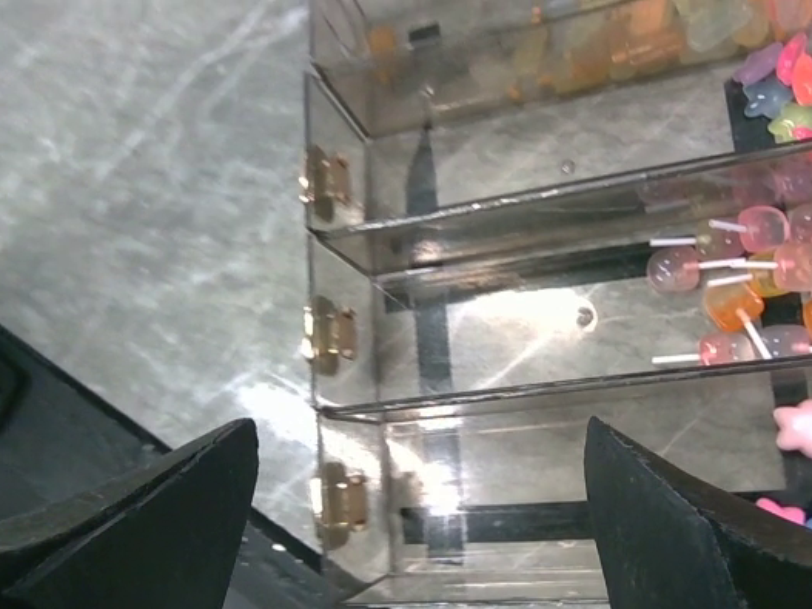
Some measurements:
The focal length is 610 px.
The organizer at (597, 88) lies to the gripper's right.
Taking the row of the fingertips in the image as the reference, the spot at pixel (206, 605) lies below it.
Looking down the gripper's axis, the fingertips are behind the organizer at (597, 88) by 22.3 cm.
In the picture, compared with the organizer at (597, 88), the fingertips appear lower.
